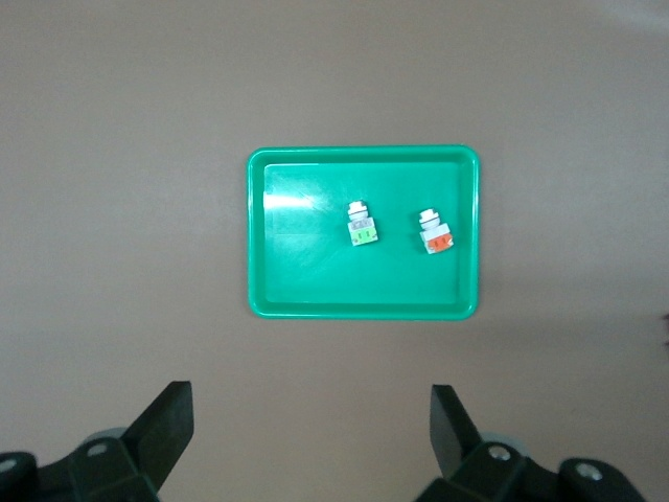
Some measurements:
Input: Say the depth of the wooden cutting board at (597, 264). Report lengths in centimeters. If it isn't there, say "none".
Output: none
Input: Is the green tray at (313, 281) less than 100 centimetres away from where the picture was taken? If it isn't there, say "none".
Output: yes
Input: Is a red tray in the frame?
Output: no
Input: Measure how far the surface at (614, 17) and the surface at (177, 229) are from each other. Report lengths in centimeters.
Output: 72 centimetres
Input: Between the surface at (49, 401) and the surface at (507, 211), how far is it? Report lengths in centimeters.
Output: 78 centimetres
